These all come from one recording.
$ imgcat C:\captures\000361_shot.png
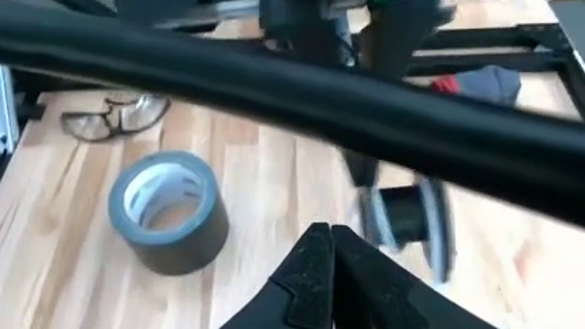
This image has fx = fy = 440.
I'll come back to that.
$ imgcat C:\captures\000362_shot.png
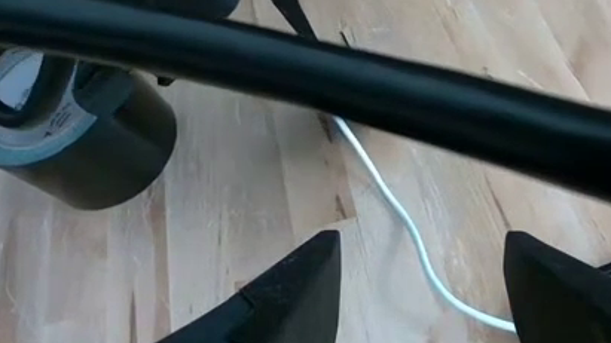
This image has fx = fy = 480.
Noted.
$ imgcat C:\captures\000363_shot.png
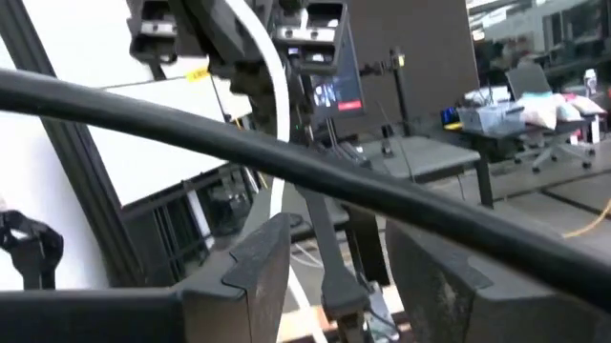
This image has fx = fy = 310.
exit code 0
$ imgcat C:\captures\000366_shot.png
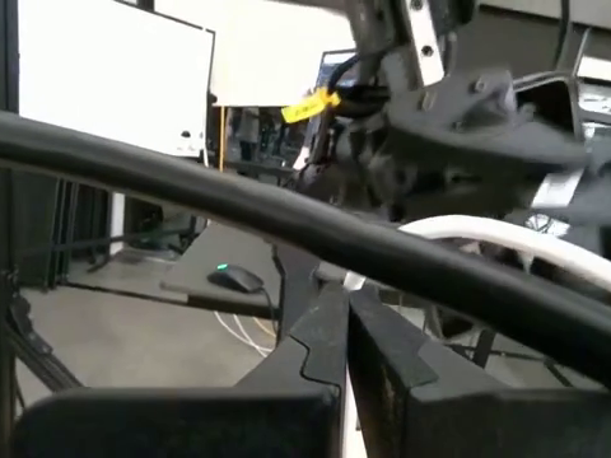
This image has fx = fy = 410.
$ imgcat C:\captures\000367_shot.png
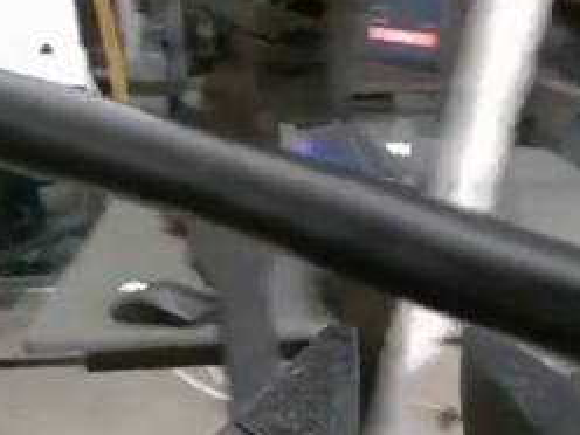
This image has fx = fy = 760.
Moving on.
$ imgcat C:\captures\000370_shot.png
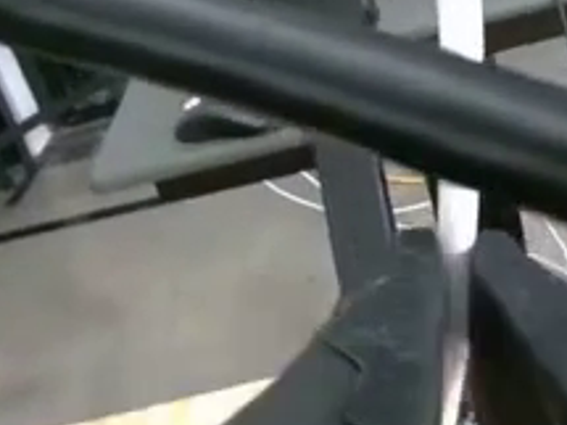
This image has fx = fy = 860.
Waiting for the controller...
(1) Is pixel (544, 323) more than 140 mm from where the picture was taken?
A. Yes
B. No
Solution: B.
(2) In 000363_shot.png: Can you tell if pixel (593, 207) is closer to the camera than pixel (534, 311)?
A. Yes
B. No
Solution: B.
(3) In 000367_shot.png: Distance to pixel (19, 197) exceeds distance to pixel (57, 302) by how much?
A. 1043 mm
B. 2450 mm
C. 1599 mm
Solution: B.
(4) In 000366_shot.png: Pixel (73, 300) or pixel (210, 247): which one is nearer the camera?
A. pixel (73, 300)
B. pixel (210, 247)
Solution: B.
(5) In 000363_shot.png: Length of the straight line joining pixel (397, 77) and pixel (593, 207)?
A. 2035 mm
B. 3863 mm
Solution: A.
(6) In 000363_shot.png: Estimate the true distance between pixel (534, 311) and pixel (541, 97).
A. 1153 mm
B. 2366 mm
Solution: B.
